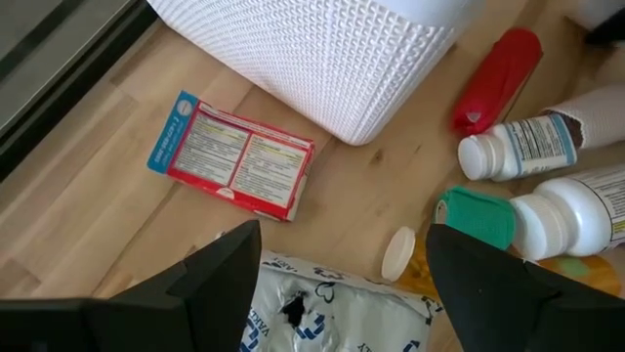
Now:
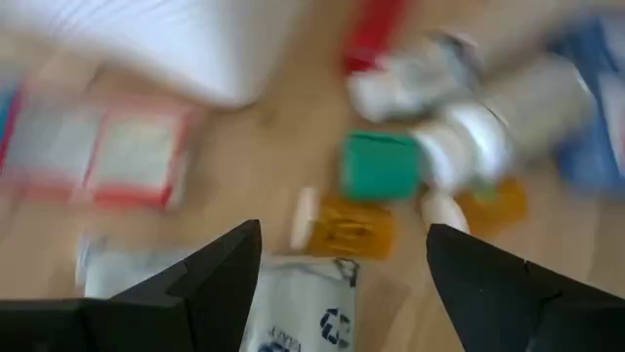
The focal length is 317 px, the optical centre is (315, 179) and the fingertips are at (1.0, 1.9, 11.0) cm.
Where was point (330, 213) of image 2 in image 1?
[418, 254]
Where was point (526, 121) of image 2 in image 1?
out of view
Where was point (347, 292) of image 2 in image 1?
[424, 329]
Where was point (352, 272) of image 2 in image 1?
[432, 312]
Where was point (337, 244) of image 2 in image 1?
[422, 283]
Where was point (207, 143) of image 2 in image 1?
[322, 171]
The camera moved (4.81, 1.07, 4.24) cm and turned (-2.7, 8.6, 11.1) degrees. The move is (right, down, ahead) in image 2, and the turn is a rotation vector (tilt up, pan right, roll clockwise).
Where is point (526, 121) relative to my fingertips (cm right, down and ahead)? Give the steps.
Same point in image 1: out of view, so can't triangulate
Depth by eye ~ 23.7 cm
Right of the camera ~ 16.0 cm
Down from the camera ~ -4.4 cm
Offset = (right, down, depth) - fingertips = (16.0, -4.4, 23.7) - (1.0, 1.9, 11.0) = (15.0, -6.3, 12.7) cm
Would closing now pinch that exact spot? no
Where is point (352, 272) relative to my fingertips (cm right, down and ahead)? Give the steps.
Same point in image 1: (432, 312)
Lens distortion: small
Corrected for the turn = (432, 312) rotated by (2.7, -8.6, -11.1) degrees = (399, 270)
Parallax in x = 399 - 352 = 47 px
Pixels from centre = 399 - 315 = 84 px
Depth = (focal length * move right - pixels from centre * move ahead) / parallax = (317 * 4.81 - 84 * 4.24) / 47 = (1524.77 - 356.16) / 47 = 1168.61 / 47 = 24.9 cm
Right of the camera = (x - centre x) * depth / focal length = (352 - 315) * 24.9 / 317 = 2.9 cm
Down from the camera = (y - centre y) * depth / focal length = (272 - 179) * 24.9 / 317 = 7.3 cm
Offset = (right, down, depth) - fingertips = (2.9, 7.3, 24.9) - (1.0, 1.9, 11.0) = (1.9, 5.4, 13.9) cm
Would closing now pinch that exact spot? no
